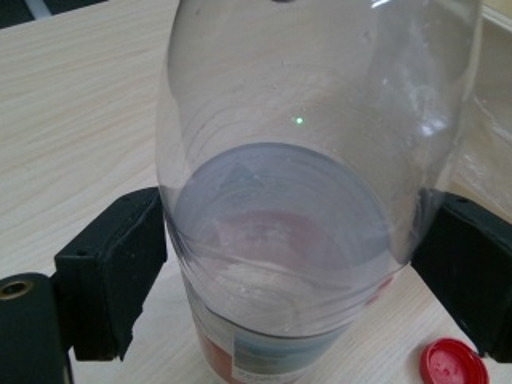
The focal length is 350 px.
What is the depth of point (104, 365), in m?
0.19
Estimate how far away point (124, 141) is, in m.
0.28
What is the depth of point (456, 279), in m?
0.09
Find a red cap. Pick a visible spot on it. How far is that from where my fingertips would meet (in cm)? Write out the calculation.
Where the fingertips would meet: at (290, 215), depth ≈ 11.4 cm
Red cap: at (452, 365), depth ≈ 19.6 cm
Ahead = object depth - fingertip depth = 19.6 - 11.4 = 8.2 cm
Right of the fingertips ≈ 9.9 cm
Down from the fingertips ≈ 9.1 cm
Distance = √(ahead² + right² + down²) = √(8.2² + 9.9² + 9.1²) = 15.7 cm
